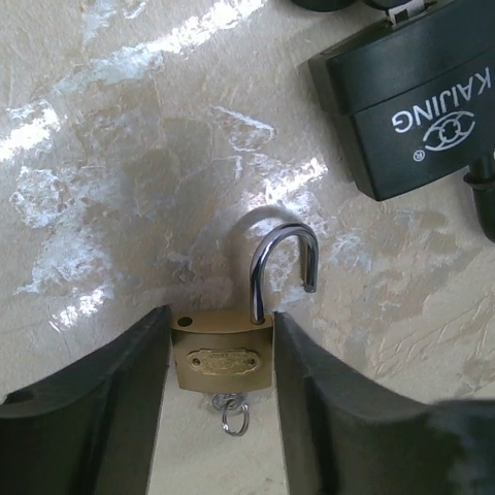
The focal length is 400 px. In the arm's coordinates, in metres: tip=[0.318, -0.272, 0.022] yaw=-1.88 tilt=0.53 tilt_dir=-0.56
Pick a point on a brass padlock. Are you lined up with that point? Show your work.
Brass padlock: at (221, 348)
Spot straight below the gripper: (220, 317)
Gap right in the image ~ -0.001 m
Gap up in the image ~ -0.008 m
Image right, in the arm's axes = (cos(yaw), sin(yaw)) = (cos(-1.88), sin(-1.88)) = (-0.304, -0.953)
Image up, in the arm's axes = (-sin(yaw), cos(yaw)) = (0.953, -0.304)
Move = gap right * image right + gap up * image up = -0.001 * (-0.304, -0.953) + (-0.008) * (0.953, -0.304) = (-0.007, 0.003) m
Goal = tip + move = (0.318, -0.272) + (-0.007, 0.003) = (0.311, -0.269) m
Distance to move = sqrt((-0.007)**2 + 0.003**2) = 0.008 m
Lined up (within 0.02 m)? 0.008 < 0.02, so yes
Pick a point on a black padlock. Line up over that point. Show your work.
Black padlock: at (418, 92)
Spot straight below the gripper: (220, 317)
Gap right in the image ~ 0.055 m
Gap up in the image ~ 0.077 m
Image right, in the arm's axes = (cos(yaw), sin(yaw)) = (cos(-1.88), sin(-1.88)) = (-0.304, -0.953)
Image up, in the arm's axes = (-sin(yaw), cos(yaw)) = (0.953, -0.304)
Move = gap right * image right + gap up * image up = 0.055 * (-0.304, -0.953) + 0.077 * (0.953, -0.304) = (0.057, -0.076) m
Goal = tip + move = (0.318, -0.272) + (0.057, -0.076) = (0.375, -0.348) m
Distance to move = sqrt(0.057**2 + (-0.076)**2) = 0.095 m
Lined up before moving (within 0.02 m)? 0.095 >= 0.02, so no
